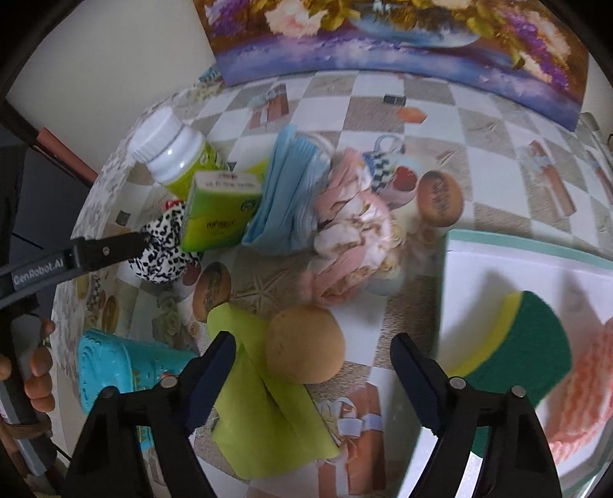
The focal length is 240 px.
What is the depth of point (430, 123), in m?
0.180
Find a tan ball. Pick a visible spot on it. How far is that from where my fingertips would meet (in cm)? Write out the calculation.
Where the fingertips would meet: pixel (312, 334), depth ≈ 12.9 cm
Tan ball: pixel (305, 341), depth ≈ 13.2 cm
Forward = object depth - fingertip depth = 13.2 - 12.9 = 0.3 cm
Right of the fingertips ≈ -0.4 cm
Down from the fingertips ≈ 0.5 cm
Straight-line distance = √(forward² + right² + down²) = √(0.3² + (-0.4)² + 0.5²) = 0.7 cm
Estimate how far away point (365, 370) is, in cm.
14.2
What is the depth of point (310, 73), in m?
0.256
